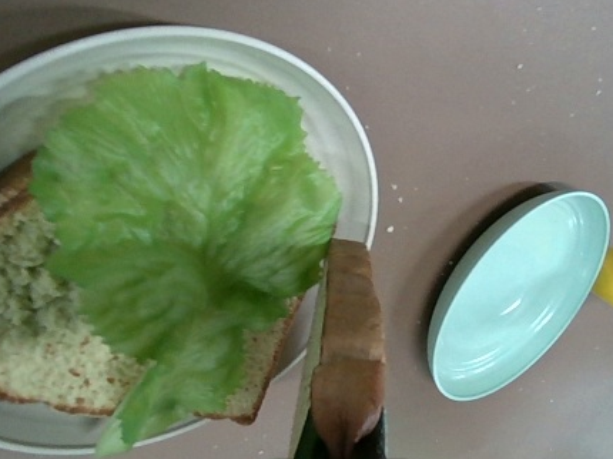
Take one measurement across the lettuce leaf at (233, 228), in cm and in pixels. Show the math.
Actual size ≈ 11.3 cm
Edges: (62, 276), (339, 199)
Apparent size = sqrt((339 - 62)^2 + (276 - 199)^2) = 288 px
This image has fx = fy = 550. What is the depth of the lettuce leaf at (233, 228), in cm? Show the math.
Distance from the camera = focal length * actual size / apparent size = 550 * 11.3 / 288 = 21.6 cm
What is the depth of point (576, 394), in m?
0.743
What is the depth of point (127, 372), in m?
0.244
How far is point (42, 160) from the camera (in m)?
0.185
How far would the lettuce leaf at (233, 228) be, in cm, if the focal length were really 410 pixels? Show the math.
Distance from the camera = focal length * actual size / apparent size = 410 * 11.3 / 288 = 16.1 cm
